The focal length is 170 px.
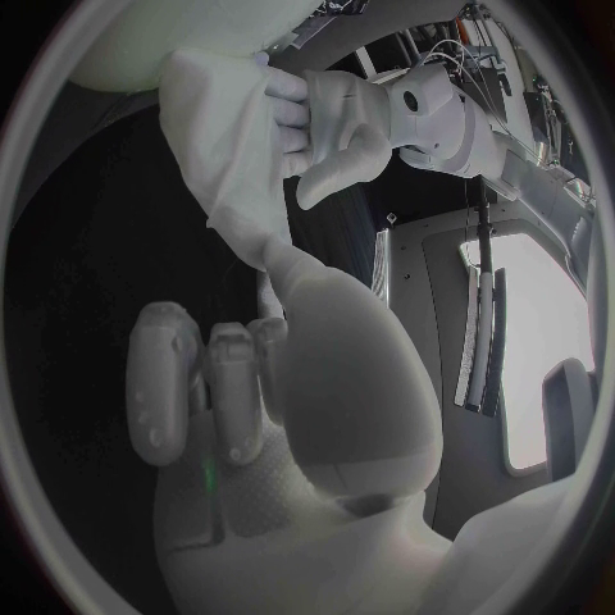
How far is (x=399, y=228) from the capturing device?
8.730 feet

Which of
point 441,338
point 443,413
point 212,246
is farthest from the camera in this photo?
point 441,338

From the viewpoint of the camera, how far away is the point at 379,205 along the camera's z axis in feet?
8.567

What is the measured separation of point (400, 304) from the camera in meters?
1.869

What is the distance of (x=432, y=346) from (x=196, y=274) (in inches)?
73.27

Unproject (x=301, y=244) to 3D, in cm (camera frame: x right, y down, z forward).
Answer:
(-0.5, -29.0, 95.6)

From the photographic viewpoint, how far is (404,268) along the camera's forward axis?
6.989 ft

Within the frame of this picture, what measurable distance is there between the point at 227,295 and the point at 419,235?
9.324 ft

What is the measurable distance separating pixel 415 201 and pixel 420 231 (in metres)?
0.426

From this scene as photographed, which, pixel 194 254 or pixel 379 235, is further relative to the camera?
pixel 379 235

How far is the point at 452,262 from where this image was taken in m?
1.638

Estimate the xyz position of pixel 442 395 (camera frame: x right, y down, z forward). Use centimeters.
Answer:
(116.8, 58.7, 108.4)

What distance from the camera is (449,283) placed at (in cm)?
155.4

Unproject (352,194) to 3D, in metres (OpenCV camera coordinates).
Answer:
(0.625, -1.130, 1.913)

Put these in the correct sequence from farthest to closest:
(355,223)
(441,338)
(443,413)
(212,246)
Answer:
(355,223), (441,338), (443,413), (212,246)

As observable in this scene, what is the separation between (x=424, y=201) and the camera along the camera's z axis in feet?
7.266

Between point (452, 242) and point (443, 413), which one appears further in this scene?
point (452, 242)

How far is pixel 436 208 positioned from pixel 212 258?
323.2cm

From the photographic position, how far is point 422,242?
2.148 metres

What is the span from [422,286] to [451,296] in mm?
387

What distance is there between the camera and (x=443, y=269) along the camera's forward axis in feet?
5.528

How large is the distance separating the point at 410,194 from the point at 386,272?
1.224m

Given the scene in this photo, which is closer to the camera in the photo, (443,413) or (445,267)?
(443,413)
